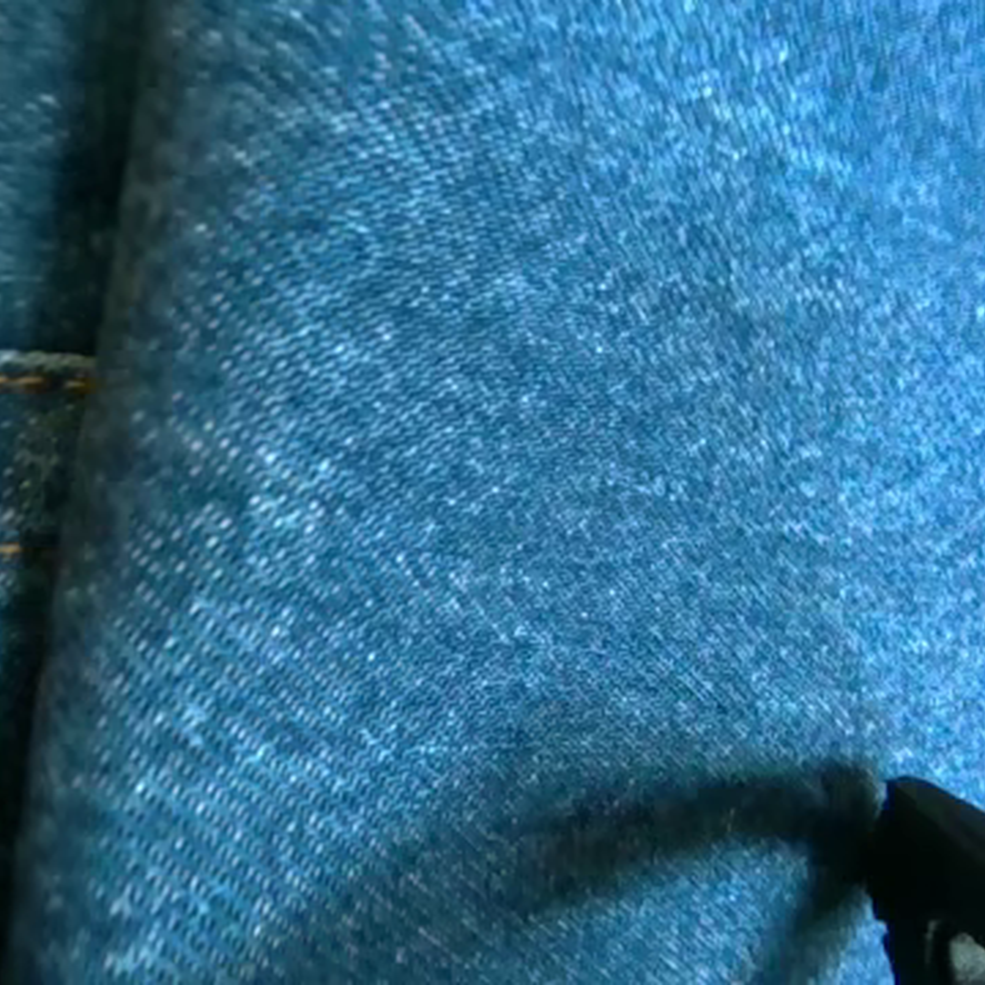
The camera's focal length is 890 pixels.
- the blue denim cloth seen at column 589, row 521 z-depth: 0.084 meters
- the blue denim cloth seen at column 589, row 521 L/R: right
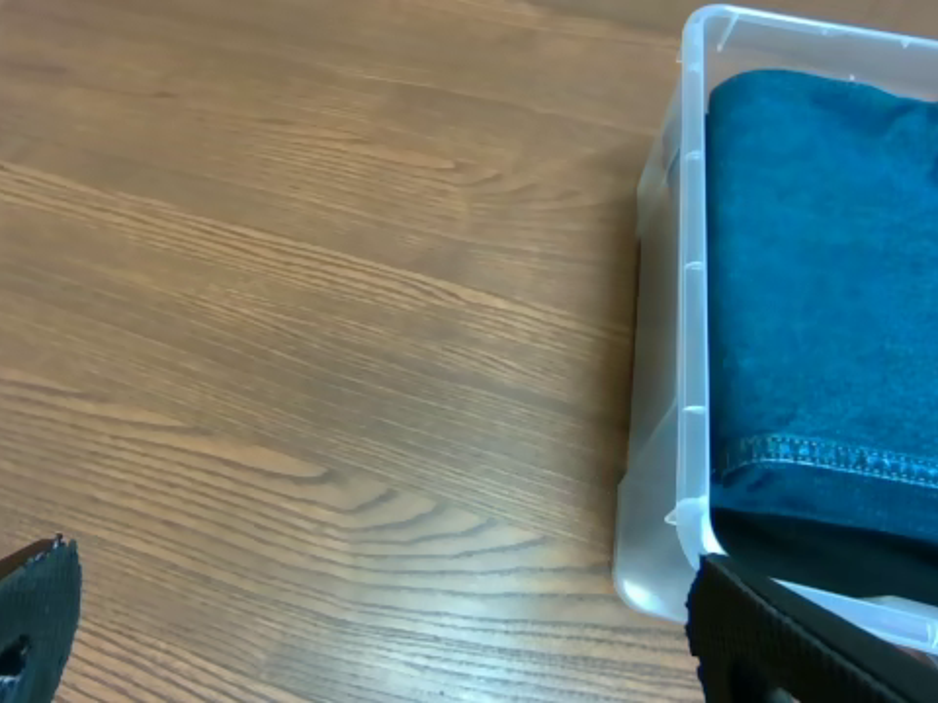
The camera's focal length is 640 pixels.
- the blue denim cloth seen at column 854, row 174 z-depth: 0.357 meters
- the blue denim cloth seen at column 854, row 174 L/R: right
